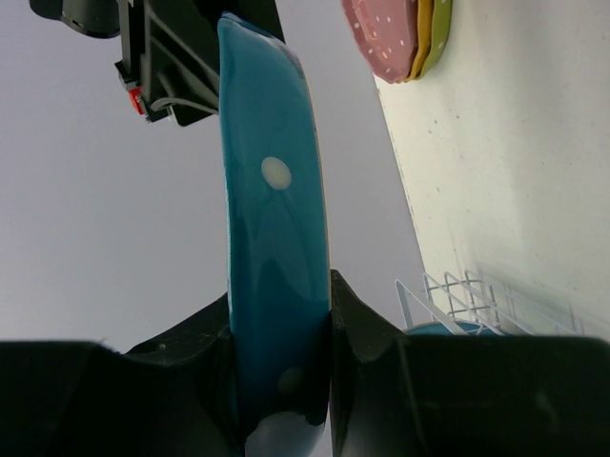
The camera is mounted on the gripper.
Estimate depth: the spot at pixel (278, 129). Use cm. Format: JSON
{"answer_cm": 9.6}
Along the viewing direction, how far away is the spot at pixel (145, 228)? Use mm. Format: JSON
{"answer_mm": 659}
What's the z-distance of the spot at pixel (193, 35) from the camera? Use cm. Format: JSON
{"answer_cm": 16.5}
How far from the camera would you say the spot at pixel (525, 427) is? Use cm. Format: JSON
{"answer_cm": 2.9}
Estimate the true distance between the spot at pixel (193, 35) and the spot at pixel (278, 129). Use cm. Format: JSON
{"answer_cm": 10.2}
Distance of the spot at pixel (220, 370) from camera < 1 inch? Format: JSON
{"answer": false}
